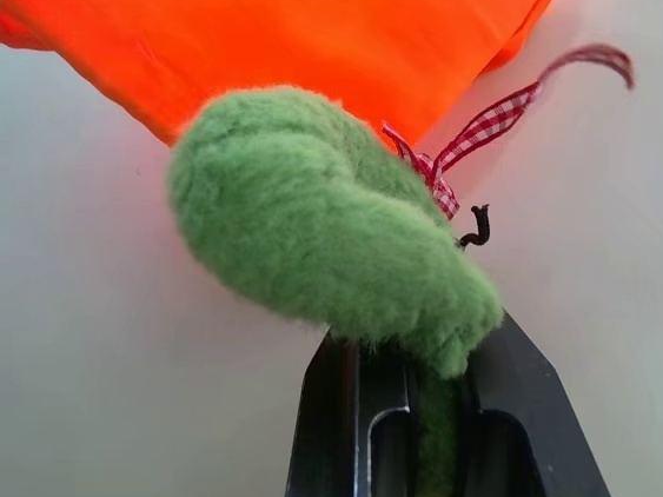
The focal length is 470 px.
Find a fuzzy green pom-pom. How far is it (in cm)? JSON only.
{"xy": [330, 242], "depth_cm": 5.6}
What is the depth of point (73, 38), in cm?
10.6
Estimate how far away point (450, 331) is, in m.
0.062
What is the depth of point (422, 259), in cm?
5.8
